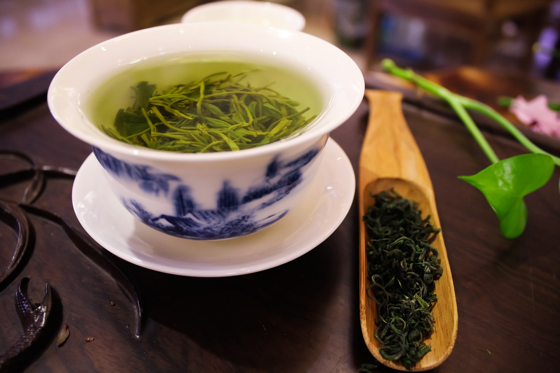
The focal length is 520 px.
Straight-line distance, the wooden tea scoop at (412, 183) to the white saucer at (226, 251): 92 millimeters.
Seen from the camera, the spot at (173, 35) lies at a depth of 223 millimeters.
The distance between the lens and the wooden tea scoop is 229 millimeters.
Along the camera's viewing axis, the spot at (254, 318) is 178 millimeters out.
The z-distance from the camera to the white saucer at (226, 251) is 185 millimeters.
